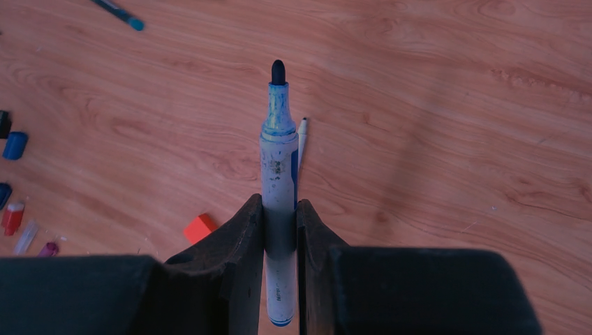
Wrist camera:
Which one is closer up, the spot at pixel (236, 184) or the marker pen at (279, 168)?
the marker pen at (279, 168)
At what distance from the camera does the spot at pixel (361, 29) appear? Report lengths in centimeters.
24.7 cm
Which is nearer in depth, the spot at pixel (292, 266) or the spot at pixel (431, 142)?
the spot at pixel (292, 266)
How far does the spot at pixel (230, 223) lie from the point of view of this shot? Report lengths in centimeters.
10.5 cm
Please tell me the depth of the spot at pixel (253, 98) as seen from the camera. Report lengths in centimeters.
27.4 cm
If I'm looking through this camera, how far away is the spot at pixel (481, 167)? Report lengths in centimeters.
22.8 cm
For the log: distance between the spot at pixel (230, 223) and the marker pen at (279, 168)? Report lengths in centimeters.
2.6 cm
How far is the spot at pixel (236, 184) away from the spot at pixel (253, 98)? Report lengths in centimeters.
8.1 cm
